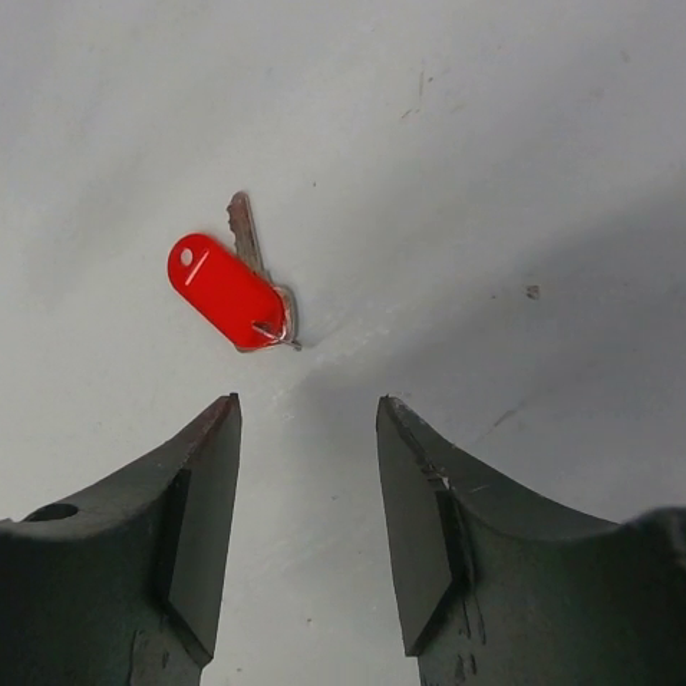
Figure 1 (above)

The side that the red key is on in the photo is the left.
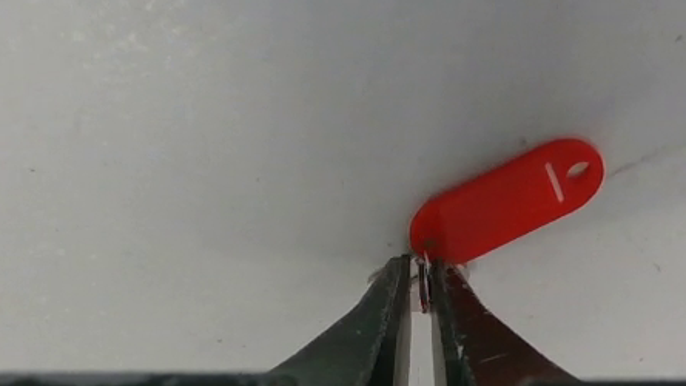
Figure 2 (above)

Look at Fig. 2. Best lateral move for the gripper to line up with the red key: right.
